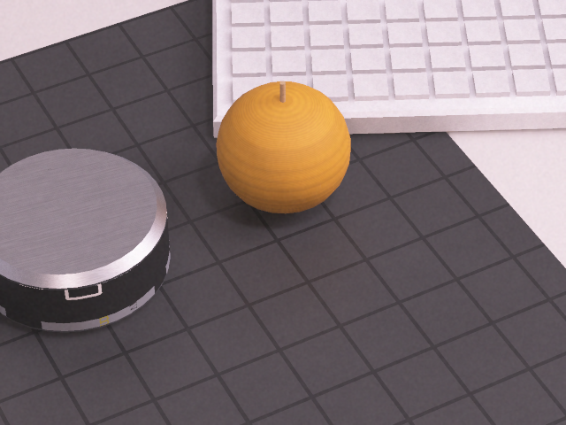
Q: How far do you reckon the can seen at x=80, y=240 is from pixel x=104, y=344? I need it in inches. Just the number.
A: 1.8
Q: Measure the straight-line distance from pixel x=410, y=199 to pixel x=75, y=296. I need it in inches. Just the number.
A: 6.6
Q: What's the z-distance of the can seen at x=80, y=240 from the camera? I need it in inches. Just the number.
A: 30.7
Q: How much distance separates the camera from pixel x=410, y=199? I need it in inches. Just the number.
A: 33.3
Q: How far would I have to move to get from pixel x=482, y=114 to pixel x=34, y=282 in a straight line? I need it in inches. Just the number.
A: 9.2
